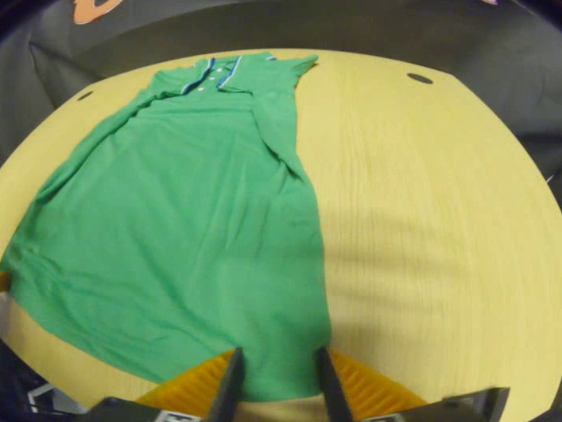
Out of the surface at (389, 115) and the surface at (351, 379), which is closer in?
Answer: The surface at (351, 379).
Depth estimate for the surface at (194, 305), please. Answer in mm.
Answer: Approx. 145 mm.
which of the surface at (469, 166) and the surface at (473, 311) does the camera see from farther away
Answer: The surface at (469, 166).
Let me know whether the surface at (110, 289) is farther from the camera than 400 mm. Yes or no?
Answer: No.
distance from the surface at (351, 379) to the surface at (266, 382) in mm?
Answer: Approx. 54 mm.
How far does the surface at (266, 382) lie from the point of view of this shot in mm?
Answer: Approx. 113 mm.
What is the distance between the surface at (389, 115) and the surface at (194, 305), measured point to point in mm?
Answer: Approx. 316 mm.
